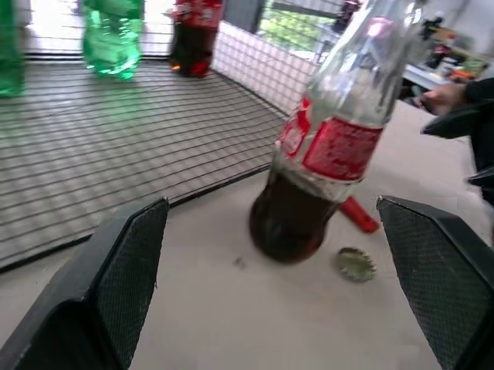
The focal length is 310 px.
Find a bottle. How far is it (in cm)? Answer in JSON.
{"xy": [326, 144], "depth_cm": 16.4}
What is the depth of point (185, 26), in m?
0.359
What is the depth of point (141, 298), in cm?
7.9
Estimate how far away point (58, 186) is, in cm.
19.1
